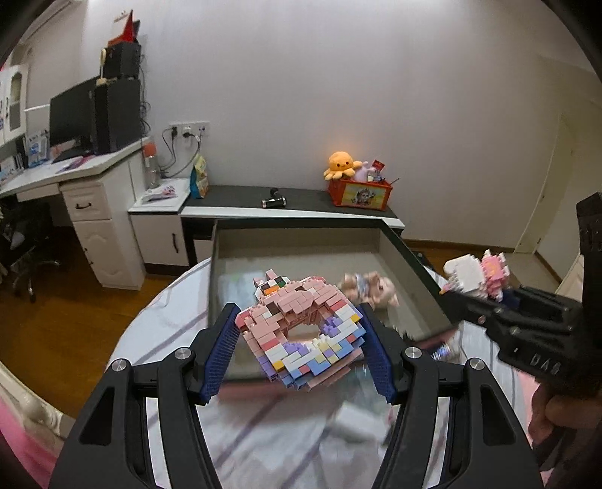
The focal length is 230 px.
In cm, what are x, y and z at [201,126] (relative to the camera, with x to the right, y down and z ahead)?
(-52.3, -67.4, 109.3)

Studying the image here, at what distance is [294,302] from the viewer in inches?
4.13

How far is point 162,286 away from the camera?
114.1cm

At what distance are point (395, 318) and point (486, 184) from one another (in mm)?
2074

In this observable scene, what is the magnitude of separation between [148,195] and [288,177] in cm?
81.3

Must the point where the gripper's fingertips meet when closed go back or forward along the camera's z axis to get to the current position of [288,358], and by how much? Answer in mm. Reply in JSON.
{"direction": "back", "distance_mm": 41}

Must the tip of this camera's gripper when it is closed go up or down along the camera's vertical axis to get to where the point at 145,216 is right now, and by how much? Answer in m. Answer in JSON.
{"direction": "up", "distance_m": 0.187}

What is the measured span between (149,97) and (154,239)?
0.827 metres

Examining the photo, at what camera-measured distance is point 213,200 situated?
1.148m

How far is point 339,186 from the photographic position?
120.9 cm

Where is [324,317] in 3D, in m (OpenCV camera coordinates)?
(0.013, 0.032, 0.103)

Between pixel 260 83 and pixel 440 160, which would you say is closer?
pixel 260 83

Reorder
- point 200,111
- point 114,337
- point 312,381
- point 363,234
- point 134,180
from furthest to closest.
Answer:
1. point 200,111
2. point 134,180
3. point 114,337
4. point 363,234
5. point 312,381

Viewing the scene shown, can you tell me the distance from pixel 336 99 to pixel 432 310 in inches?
48.31

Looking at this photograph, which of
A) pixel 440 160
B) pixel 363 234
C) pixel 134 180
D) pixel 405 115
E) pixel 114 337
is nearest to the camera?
pixel 363 234

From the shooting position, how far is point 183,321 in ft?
0.798

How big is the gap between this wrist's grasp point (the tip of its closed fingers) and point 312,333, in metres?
0.109

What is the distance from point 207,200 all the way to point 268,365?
1178mm

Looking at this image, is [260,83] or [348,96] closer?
[260,83]

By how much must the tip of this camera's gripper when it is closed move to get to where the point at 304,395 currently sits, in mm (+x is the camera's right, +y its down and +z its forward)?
(9, 111, 64)

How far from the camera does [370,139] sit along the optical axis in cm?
124.6

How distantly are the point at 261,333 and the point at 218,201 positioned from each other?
1.156 metres

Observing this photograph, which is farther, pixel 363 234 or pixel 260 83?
pixel 260 83

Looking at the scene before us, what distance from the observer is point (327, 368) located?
0.087 metres

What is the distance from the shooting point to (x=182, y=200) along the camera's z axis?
1.048 metres

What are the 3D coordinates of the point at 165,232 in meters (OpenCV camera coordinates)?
(-0.656, -0.075, 1.042)

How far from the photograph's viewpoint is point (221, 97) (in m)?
1.015
